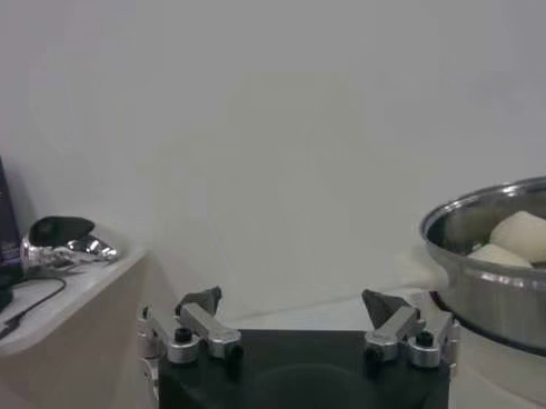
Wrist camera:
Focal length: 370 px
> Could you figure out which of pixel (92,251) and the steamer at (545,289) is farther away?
pixel (92,251)
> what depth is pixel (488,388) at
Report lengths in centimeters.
34.3 centimetres
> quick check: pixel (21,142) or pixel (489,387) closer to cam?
pixel (489,387)
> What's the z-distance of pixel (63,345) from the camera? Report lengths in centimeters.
82.7 centimetres
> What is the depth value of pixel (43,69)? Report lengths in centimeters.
71.1 centimetres
